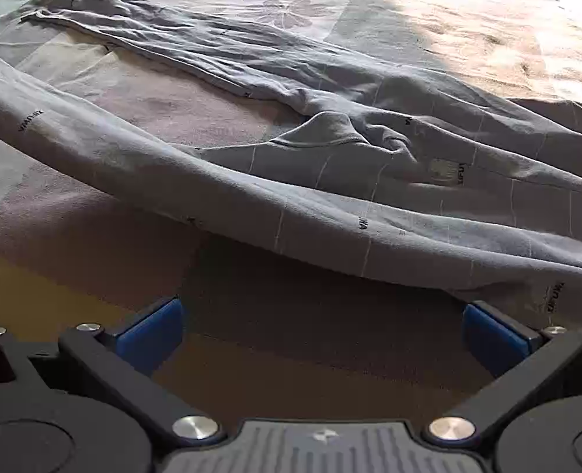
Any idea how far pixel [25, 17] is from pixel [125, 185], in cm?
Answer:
58.4 centimetres
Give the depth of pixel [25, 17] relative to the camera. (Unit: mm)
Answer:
529 millimetres
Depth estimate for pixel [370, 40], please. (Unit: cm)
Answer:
41.1 centimetres
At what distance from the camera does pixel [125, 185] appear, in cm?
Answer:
18.5 centimetres
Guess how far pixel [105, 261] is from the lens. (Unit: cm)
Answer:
23.9 centimetres
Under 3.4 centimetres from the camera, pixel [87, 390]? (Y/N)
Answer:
N
